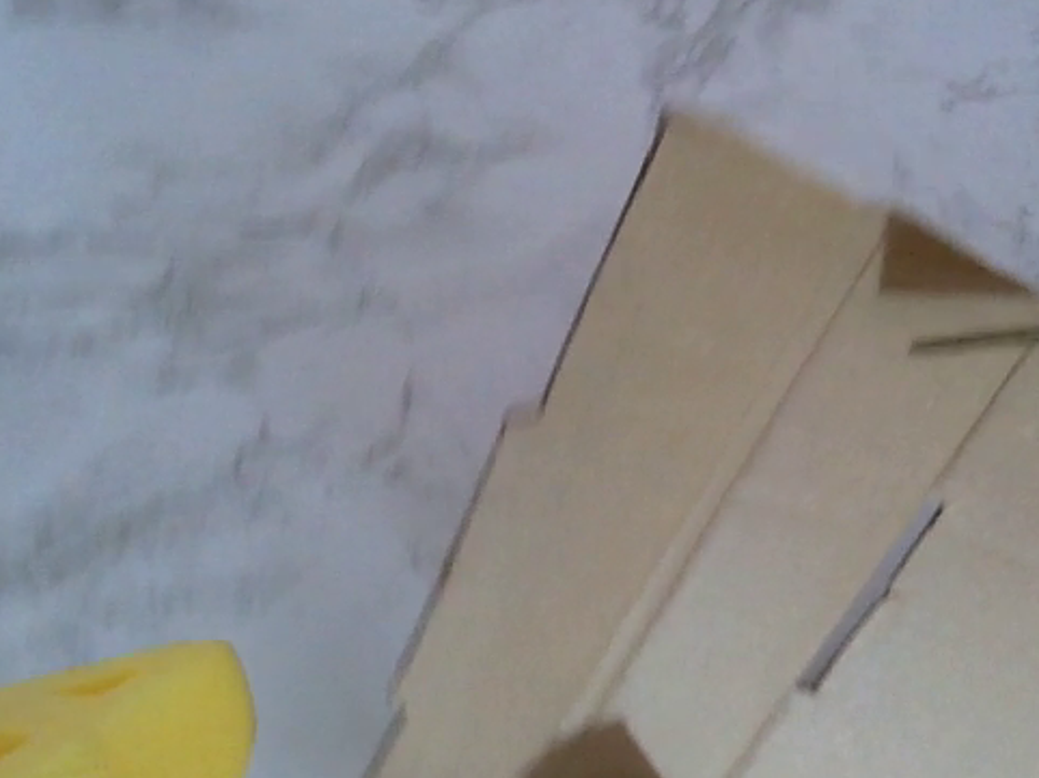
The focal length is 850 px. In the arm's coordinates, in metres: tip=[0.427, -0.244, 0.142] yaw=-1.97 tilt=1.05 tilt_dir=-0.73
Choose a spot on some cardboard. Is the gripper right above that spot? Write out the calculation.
Cardboard: pixel (744, 434)
Spot straight below the gripper: (442, 747)
Gap right in the picture ≈ 0.034 m
Gap up in the picture ≈ 0.052 m
Picture right, in the arm's axes = (cos(yaw), sin(yaw)) = (cos(-1.97), sin(-1.97)) = (-0.389, -0.921)
Picture up, in the arm's axes = (-sin(yaw), cos(yaw)) = (0.921, -0.389)
Move = gap right × picture right + gap up × picture up = 0.034 × (-0.389, -0.921) + 0.052 × (0.921, -0.389) = (0.035, -0.052) m
Goal = tip + move = (0.427, -0.244) + (0.035, -0.052) = (0.462, -0.296) m
Length of the move = √(0.035² + (-0.052)²) = 0.063 m
Lined up (within 0.02 m)? 0.063 ≥ 0.02, so no
